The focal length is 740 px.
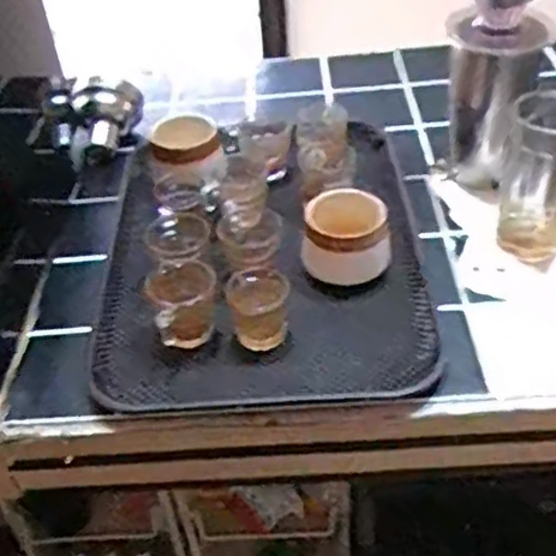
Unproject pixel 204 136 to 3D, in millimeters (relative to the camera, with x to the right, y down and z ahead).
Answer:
(-76, -148, 770)

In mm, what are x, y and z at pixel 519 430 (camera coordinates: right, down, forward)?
(190, 120, 593)

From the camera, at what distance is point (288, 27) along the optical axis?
2073 mm

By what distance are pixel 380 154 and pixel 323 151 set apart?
6.8 centimetres

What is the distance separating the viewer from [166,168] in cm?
75.3

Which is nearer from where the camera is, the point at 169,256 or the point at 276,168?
the point at 169,256

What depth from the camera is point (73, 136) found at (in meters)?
0.833

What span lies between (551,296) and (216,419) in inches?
12.40

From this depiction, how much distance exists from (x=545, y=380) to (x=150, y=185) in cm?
42.5

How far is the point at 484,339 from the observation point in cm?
63.4

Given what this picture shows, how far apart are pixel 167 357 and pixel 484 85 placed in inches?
15.30

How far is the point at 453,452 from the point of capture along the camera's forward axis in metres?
0.612

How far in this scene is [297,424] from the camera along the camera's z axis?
0.598 meters

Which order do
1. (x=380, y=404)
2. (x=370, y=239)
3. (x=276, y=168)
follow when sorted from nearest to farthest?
(x=380, y=404)
(x=370, y=239)
(x=276, y=168)

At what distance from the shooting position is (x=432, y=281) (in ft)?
2.183

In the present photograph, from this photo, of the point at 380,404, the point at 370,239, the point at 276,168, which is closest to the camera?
the point at 380,404

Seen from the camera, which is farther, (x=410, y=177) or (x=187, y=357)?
(x=410, y=177)

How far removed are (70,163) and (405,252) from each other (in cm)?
40.7

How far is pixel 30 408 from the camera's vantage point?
0.603 meters

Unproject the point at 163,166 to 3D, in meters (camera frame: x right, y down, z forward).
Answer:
(-0.116, -0.114, 0.753)

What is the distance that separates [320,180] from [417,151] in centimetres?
15.7

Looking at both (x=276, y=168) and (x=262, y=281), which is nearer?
(x=262, y=281)

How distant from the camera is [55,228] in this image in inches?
31.06
